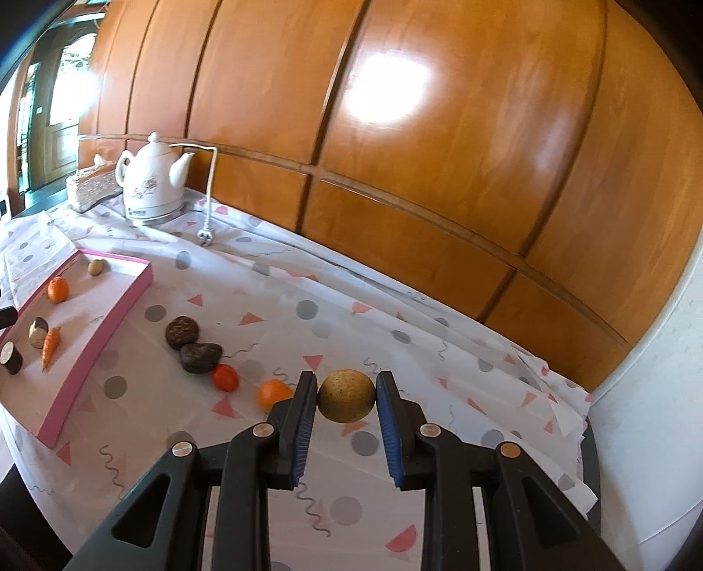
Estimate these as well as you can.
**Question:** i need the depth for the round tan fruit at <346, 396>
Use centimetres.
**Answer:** Somewhere near 11.4 cm.

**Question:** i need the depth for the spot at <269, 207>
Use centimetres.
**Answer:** Somewhere near 50.7 cm.

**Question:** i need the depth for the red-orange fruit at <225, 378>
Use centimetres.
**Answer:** Somewhere near 25.3 cm.

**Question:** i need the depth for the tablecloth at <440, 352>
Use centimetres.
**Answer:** Somewhere near 37.1 cm.

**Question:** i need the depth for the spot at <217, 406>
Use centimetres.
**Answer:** Somewhere near 24.5 cm.

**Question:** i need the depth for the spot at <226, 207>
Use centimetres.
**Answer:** Somewhere near 51.2 cm.

